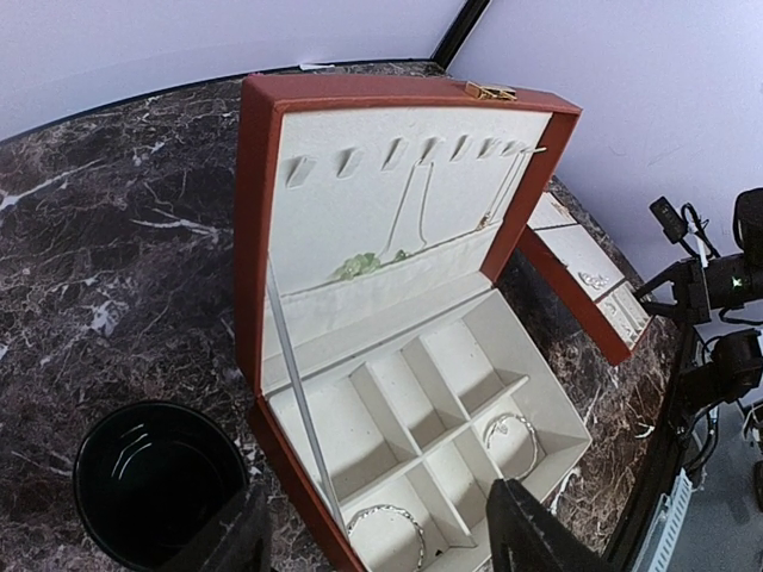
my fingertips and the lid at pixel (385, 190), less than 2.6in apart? No
